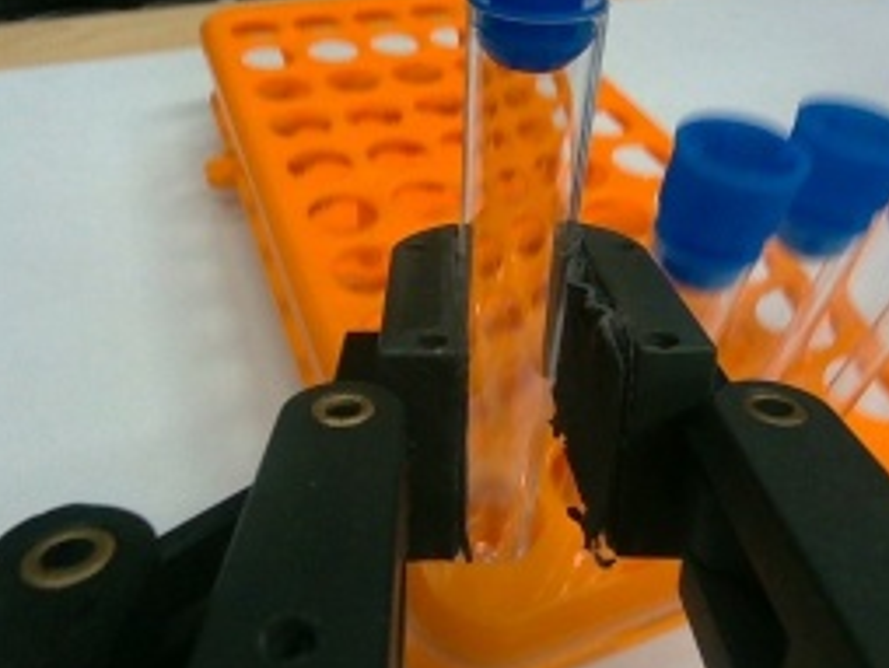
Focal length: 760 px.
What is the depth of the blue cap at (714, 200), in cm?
8.9
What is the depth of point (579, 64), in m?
0.066
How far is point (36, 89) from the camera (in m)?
0.323
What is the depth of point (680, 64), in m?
0.380
